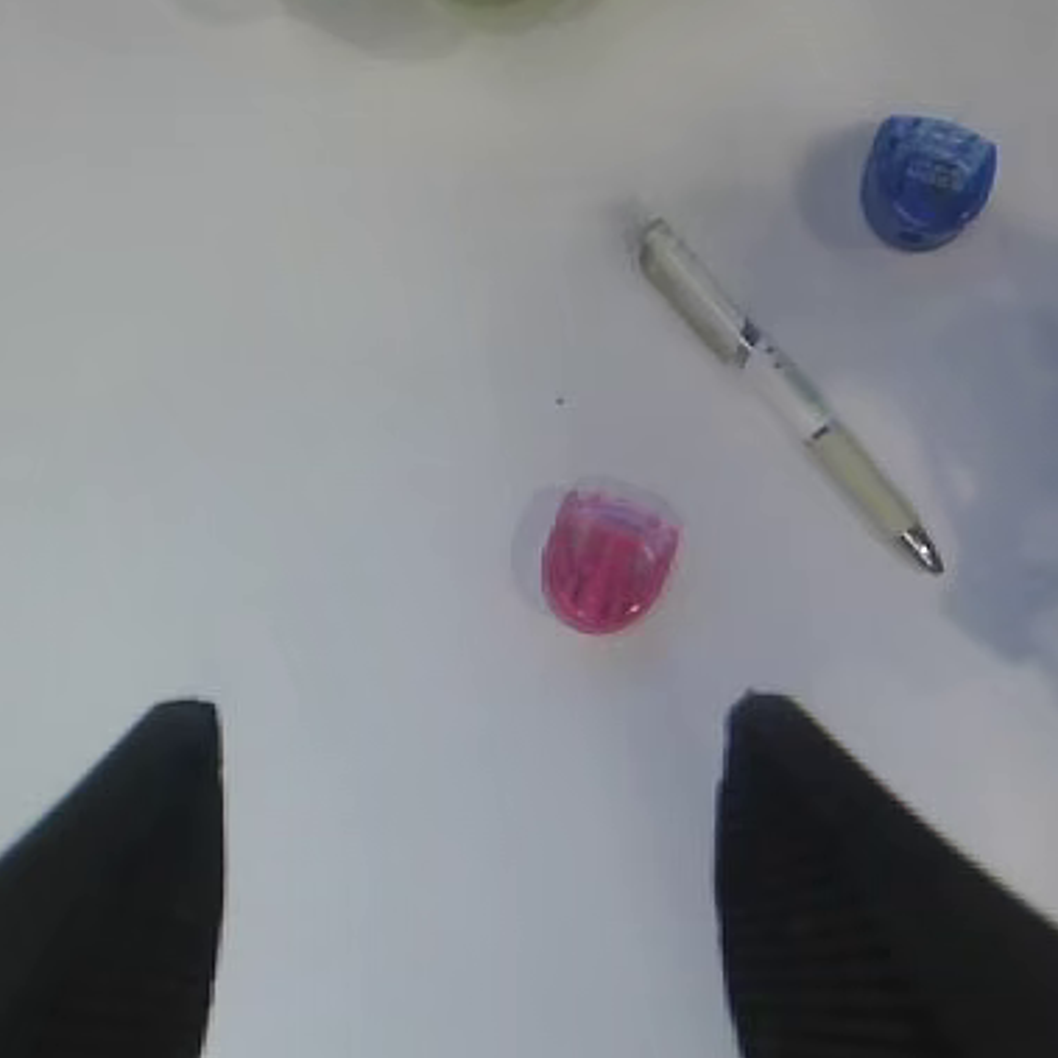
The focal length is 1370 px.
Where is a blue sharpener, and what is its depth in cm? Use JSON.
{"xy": [930, 171], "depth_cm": 43.0}
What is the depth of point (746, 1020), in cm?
11.2
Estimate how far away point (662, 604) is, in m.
0.420
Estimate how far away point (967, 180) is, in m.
0.428
